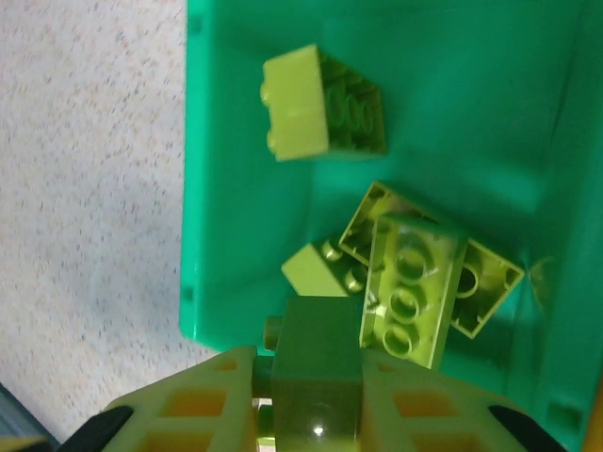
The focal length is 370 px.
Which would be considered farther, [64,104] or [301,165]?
[64,104]

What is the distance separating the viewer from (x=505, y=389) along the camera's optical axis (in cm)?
14.0

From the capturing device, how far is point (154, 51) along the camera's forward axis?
230 millimetres

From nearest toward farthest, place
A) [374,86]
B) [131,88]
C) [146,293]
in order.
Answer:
1. [374,86]
2. [131,88]
3. [146,293]

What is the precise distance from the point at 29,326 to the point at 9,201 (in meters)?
0.123

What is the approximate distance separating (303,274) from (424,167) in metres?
0.070

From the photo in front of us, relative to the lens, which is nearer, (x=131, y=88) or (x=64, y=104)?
(x=131, y=88)

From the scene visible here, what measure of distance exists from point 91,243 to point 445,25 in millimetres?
282

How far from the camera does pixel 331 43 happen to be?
17.0cm

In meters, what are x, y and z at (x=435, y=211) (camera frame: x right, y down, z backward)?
(0.053, -0.007, -0.148)

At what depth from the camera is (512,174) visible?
14.3 centimetres

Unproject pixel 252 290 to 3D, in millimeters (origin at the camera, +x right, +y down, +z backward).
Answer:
(-21, 26, -156)

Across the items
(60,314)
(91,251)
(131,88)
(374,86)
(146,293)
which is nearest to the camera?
(374,86)

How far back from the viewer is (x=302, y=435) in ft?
0.256

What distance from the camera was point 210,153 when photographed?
0.121m

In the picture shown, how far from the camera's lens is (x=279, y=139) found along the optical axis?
0.119 m

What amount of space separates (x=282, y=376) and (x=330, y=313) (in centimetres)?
2.3

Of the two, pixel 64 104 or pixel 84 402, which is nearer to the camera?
pixel 64 104

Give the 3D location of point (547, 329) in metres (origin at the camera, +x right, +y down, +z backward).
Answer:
(0.055, 0.022, -0.082)

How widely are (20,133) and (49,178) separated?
5.6 cm

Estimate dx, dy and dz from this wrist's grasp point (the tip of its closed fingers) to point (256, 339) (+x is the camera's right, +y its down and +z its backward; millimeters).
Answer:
(-22, 15, -73)

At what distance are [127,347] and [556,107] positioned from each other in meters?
0.307

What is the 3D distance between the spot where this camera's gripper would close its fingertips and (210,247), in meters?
0.057

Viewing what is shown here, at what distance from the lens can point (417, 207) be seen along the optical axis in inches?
5.58

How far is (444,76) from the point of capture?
0.493ft

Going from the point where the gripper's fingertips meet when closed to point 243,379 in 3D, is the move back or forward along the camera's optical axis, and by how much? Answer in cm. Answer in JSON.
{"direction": "back", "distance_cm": 2.0}

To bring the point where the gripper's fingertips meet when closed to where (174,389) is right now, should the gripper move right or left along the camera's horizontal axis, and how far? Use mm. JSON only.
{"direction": "left", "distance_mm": 26}
